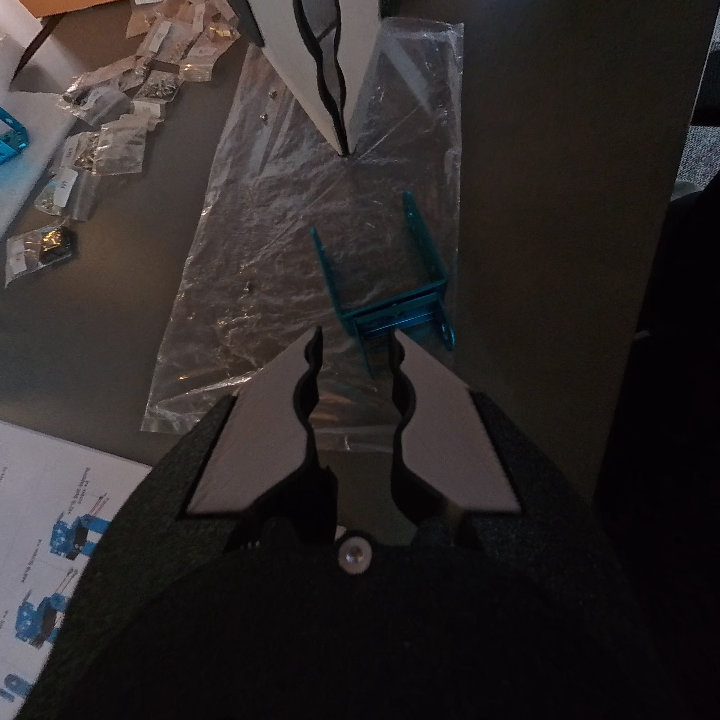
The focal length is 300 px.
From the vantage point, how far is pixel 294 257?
191 mm

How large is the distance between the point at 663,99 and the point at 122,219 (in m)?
0.36

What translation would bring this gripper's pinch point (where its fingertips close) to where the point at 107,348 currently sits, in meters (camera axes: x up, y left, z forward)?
(-0.007, 0.166, 0.046)

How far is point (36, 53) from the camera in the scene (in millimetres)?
317

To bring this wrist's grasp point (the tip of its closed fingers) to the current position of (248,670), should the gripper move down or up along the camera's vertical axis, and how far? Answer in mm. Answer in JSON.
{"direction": "down", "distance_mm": 55}

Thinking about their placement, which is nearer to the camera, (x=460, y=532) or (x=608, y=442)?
(x=460, y=532)

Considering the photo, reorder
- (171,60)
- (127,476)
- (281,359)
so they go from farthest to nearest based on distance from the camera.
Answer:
(171,60) > (127,476) > (281,359)

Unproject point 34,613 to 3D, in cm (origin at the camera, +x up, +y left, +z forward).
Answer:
(-13.4, 17.2, 15.9)

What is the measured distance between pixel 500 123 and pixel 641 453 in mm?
200

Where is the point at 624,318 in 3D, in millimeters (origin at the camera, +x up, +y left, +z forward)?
(20, -128, 147)

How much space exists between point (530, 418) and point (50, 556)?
265mm

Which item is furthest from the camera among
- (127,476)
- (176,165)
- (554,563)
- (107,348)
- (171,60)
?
(171,60)

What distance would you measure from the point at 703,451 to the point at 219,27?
441 mm

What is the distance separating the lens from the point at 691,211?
0.536ft

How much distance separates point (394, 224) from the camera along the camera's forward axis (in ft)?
0.60

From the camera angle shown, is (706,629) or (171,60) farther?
(171,60)

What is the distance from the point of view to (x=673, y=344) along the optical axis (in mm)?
140

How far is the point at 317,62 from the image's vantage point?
0.15m

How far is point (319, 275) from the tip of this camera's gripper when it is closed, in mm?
55

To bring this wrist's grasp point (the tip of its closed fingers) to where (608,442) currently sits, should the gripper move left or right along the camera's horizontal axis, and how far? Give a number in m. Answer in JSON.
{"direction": "right", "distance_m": 0.111}

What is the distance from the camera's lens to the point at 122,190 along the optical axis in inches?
9.29

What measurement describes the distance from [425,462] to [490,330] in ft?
0.35

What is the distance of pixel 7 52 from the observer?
0.984 feet

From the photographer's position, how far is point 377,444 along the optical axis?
0.15 m

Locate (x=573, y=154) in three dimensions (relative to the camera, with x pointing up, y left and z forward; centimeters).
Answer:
(11.8, -12.3, 17.4)

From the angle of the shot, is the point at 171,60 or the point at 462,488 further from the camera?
the point at 171,60

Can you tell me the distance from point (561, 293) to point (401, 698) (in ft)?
0.56
